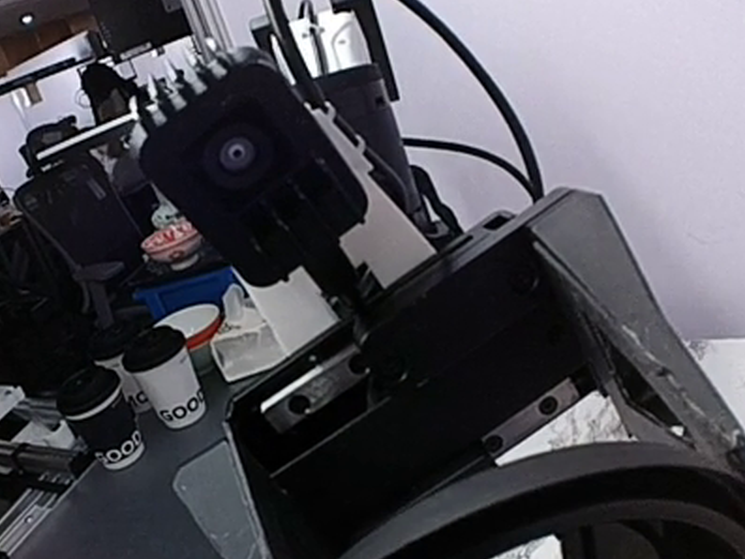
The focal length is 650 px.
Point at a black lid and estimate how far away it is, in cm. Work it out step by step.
Location: (160, 344)
Opposite edges: (123, 363), (181, 333)
Apparent size = √((181 − 123)² + (363 − 333)²) = 65 px
Actual size ≈ 8.6 cm
Depth = focal length × actual size ÷ apparent size = 650 × 8.6 ÷ 65 = 86.0 cm
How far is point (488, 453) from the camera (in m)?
0.179
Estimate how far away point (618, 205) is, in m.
0.666
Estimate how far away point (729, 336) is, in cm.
67.0
